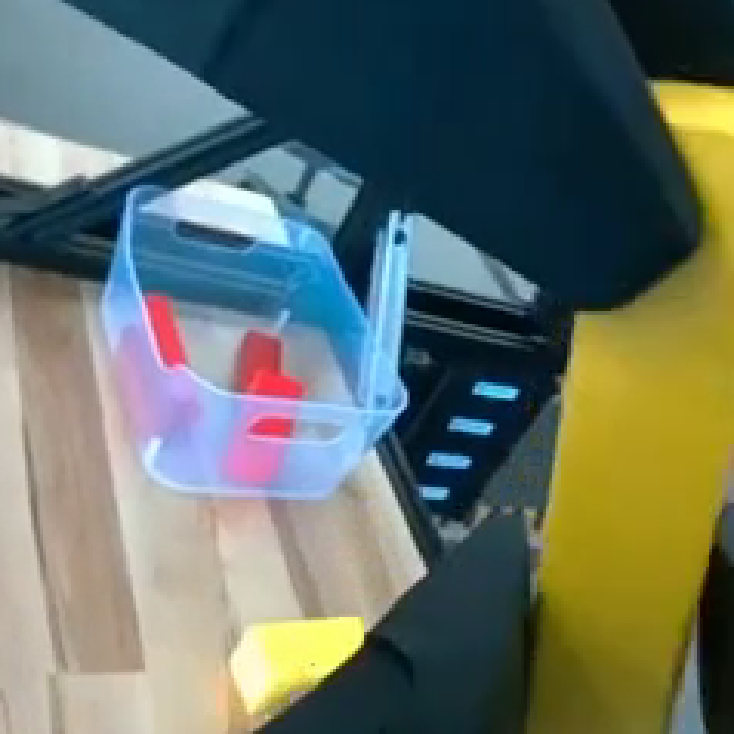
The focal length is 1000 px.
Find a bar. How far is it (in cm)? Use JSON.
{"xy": [664, 414], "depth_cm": 8.7}
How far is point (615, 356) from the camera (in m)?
0.086
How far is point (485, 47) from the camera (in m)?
0.071
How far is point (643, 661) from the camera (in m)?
0.095
